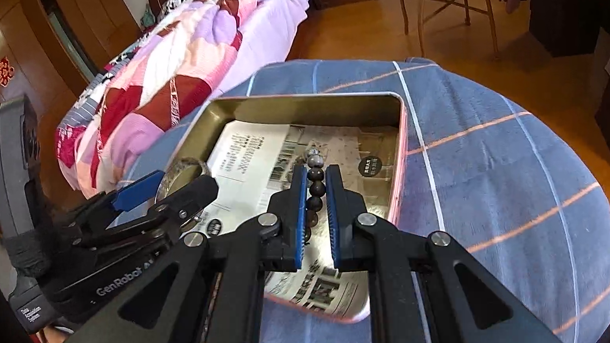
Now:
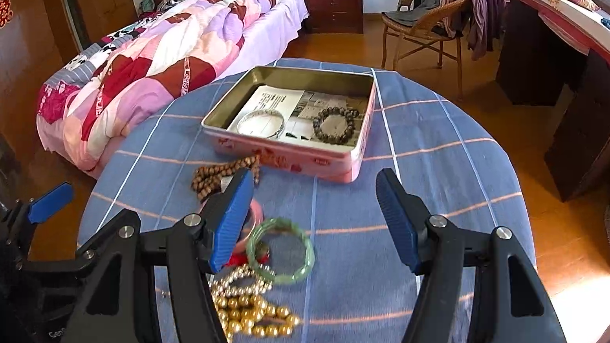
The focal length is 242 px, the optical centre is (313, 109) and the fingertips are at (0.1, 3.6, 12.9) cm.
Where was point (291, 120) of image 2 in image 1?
[271, 187]
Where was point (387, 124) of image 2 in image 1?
[433, 180]
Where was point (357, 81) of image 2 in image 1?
[370, 104]
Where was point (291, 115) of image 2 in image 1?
[270, 177]
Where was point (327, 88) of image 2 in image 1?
[326, 116]
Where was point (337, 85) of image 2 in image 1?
[340, 110]
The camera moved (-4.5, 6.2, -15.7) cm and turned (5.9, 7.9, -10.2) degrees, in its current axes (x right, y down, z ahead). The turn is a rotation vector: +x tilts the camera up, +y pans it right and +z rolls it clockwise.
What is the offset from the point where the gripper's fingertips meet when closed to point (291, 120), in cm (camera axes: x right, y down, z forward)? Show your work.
Match in image 1: (271, 187)
Lens distortion: small
Without the rotation = (271, 187) rotated by (-5.9, -7.9, 10.2) degrees = (217, 207)
Shift in y = 207 - 120 = 87 px
Pixels from centre = 207 - 109 = 98 px
Depth = (focal length · move down - pixels from centre · move ahead) / shift = (242 · 6.2 - 98 · (-15.7)) / 87 = (1500.4 - (-1538.6)) / 87 = 3039 / 87 = 34.9 cm
Right of the camera = (x - centre x) · depth / focal length = (291 - 313) · 34.9 / 242 = -3.2 cm
Down from the camera = (y - centre y) · depth / focal length = (120 - 109) · 34.9 / 242 = 1.6 cm
From the fingertips = (right, down, depth) - fingertips = (-3.2, 1.6, 34.9) - (0.1, 3.6, 12.9) = (-3.3, -2.0, 22.0) cm
Is that point where the fingertips would close? no
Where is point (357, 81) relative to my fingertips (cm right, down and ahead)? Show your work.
Match in image 1: (370, 104)
Lens distortion: small
Without the rotation = (370, 104) rotated by (-5.9, -7.9, 10.2) degrees = (334, 136)
Shift in y = 136 - 81 = 55 px
Pixels from centre = 136 - 109 = 27 px
Depth = (focal length · move down - pixels from centre · move ahead) / shift = (242 · 6.2 - 27 · (-15.7)) / 55 = (1500.4 - (-423.9)) / 55 = 1924.3 / 55 = 35.0 cm
Right of the camera = (x - centre x) · depth / focal length = (357 - 313) · 35.0 / 242 = 6.4 cm
Down from the camera = (y - centre y) · depth / focal length = (81 - 109) · 35.0 / 242 = -4.0 cm
From the fingertips = (right, down, depth) - fingertips = (6.4, -4.0, 35.0) - (0.1, 3.6, 12.9) = (6.3, -7.6, 22.1) cm
Is that point where the fingertips would close? no
